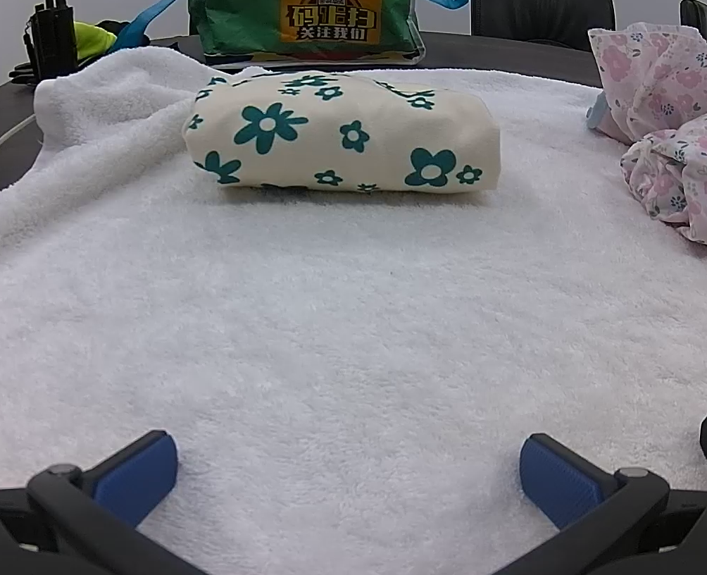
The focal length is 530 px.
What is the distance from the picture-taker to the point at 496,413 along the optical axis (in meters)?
0.17

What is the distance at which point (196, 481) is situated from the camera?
14.1 centimetres

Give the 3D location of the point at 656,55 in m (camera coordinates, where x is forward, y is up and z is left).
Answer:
(0.306, 0.171, -0.217)

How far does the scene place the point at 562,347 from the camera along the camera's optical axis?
0.20 meters

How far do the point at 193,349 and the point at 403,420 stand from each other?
0.269 ft

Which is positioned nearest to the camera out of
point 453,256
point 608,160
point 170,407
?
point 170,407

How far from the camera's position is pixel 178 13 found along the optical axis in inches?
84.16

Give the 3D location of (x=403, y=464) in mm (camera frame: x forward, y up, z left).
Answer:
(150, -53, -15)

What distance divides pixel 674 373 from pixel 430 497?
119 mm

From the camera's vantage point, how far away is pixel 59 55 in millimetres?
564

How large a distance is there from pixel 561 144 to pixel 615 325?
0.756 ft

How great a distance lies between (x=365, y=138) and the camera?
0.26 m

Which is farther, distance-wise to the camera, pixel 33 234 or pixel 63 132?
pixel 63 132

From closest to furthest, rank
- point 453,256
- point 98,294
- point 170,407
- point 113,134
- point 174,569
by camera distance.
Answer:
point 174,569, point 170,407, point 98,294, point 453,256, point 113,134

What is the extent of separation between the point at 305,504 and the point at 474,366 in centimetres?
8.2

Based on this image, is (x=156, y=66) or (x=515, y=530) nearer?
(x=515, y=530)

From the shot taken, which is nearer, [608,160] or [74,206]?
[74,206]

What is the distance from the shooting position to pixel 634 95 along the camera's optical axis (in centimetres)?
34.1

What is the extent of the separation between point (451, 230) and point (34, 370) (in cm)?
20.6

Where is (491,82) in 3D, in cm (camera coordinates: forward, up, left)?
(51.3, 21.8, -14.5)

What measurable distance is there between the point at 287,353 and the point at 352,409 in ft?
0.12

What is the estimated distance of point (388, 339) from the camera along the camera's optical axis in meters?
0.20

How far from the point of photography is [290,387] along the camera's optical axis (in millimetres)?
175
